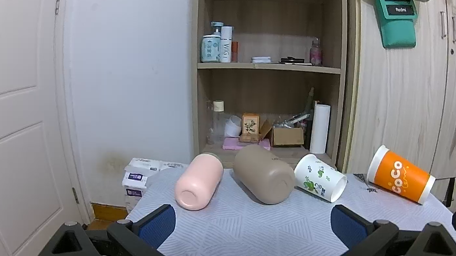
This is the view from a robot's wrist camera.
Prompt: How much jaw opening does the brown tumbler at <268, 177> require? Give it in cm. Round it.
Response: 7 centimeters, roughly.

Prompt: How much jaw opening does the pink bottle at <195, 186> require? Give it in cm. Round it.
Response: 6 centimeters, roughly.

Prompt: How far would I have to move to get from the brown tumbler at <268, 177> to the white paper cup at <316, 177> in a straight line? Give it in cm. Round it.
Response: Around 10 centimeters.

